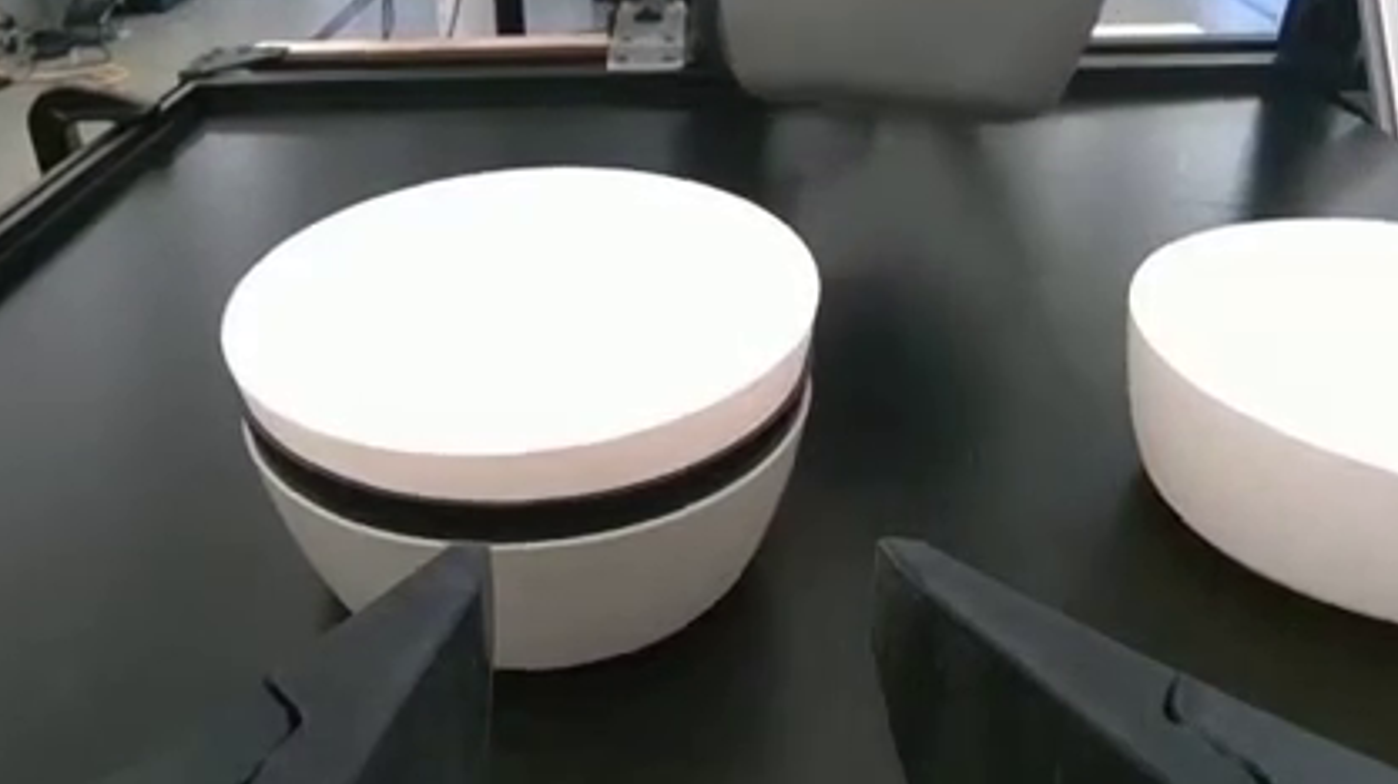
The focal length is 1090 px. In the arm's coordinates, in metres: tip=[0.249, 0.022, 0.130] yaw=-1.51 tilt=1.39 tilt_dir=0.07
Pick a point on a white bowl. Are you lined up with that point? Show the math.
White bowl: pixel (1396, 370)
Where the gripper would land if lowered straight down: below the image
Offset right in the image ≈ 0.255 m
Offset up in the image ≈ 0.233 m
Image right, in the arm's axes = (cos(yaw), sin(yaw)) = (cos(-1.51), sin(-1.51)) = (0.061, -0.998)
Image up, in the arm's axes = (-sin(yaw), cos(yaw)) = (0.998, 0.061)
Move = offset right × image right + offset up × image up = 0.255 × (0.061, -0.998) + 0.233 × (0.998, 0.061) = (0.248, -0.240) m
New position = tip + move = (0.249, 0.022) + (0.248, -0.240) = (0.497, -0.218) m
Distance to move = √(0.248² + (-0.240)²) = 0.345 m
Lined up (within 0.02 m)? 0.345 ≥ 0.02, so no
